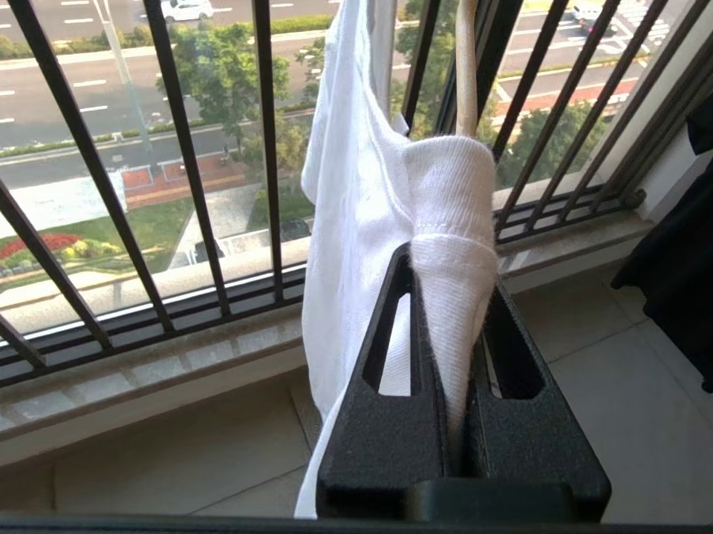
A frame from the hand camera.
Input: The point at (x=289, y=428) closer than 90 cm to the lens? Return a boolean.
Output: false
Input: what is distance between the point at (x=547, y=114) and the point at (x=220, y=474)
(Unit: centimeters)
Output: about 120.8 cm
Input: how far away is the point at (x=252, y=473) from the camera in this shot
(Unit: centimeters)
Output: about 120.7 cm
